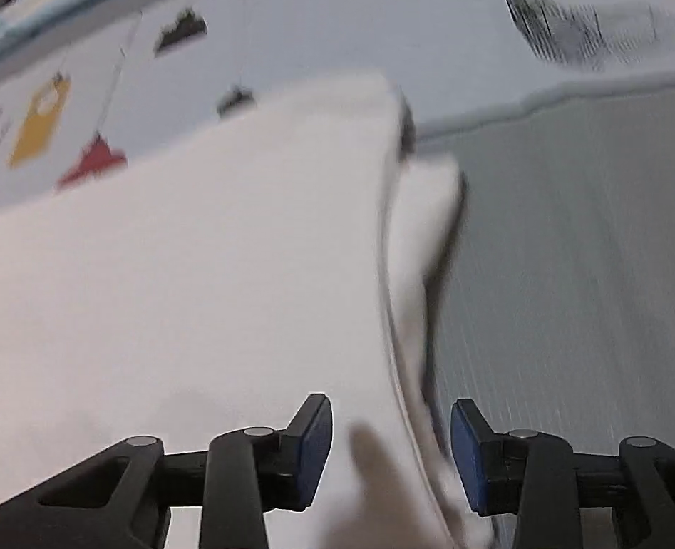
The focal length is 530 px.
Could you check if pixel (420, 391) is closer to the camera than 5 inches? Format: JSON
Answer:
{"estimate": false}
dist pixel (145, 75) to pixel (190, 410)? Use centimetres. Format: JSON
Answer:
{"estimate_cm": 32.5}
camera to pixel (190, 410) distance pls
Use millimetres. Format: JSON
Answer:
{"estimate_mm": 253}
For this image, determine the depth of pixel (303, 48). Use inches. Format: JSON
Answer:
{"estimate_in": 14.9}
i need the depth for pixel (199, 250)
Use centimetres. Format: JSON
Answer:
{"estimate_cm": 30.1}
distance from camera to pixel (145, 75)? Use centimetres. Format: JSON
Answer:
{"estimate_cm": 43.7}
